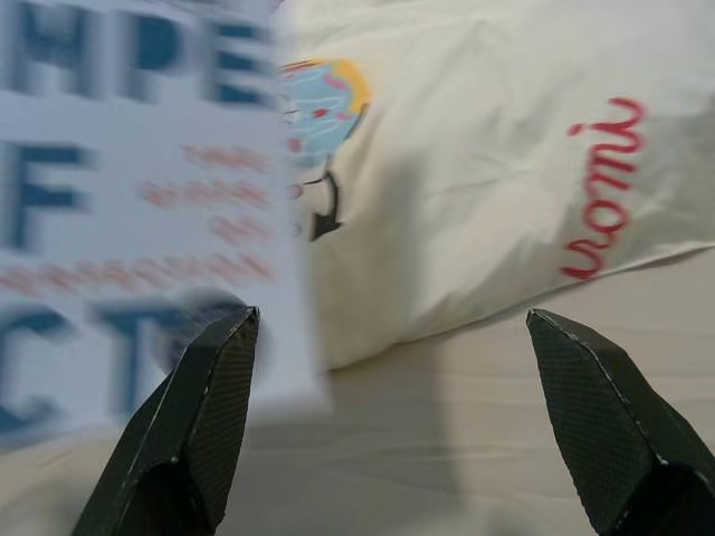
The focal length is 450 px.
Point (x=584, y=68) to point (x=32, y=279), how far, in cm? Somewhere around 27.2 centimetres.
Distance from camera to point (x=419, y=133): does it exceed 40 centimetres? no
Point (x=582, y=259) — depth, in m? The depth is 0.235 metres.
